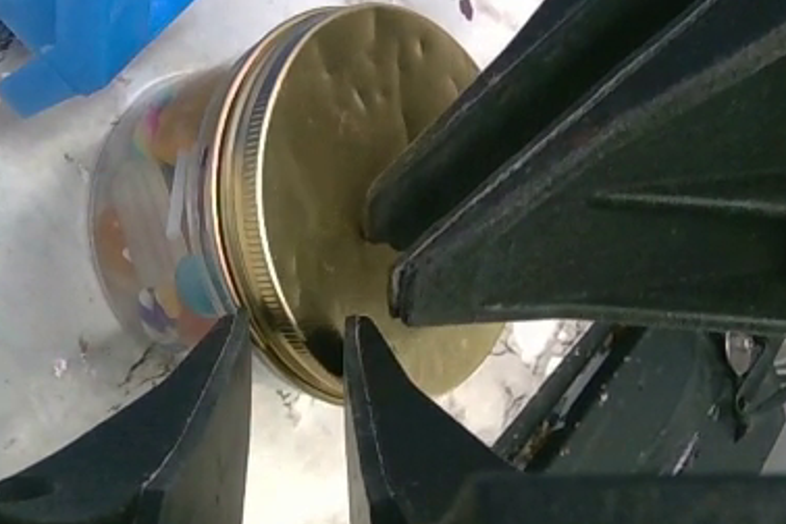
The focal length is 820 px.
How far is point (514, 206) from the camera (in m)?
0.126
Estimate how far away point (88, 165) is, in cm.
19.2
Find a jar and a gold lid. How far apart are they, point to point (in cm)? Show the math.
Jar: pixel (231, 179), depth ≈ 14.0 cm
Gold lid: pixel (342, 86), depth ≈ 15.3 cm
Gap across the image ≈ 2.7 cm
Depth gap = 15.3 − 14.0 = 1.3 cm
Straight-line distance = √(gap across the image² + depth gap²) = √(2.7² + 1.3²) = 3.0 cm
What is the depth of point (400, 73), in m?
0.165
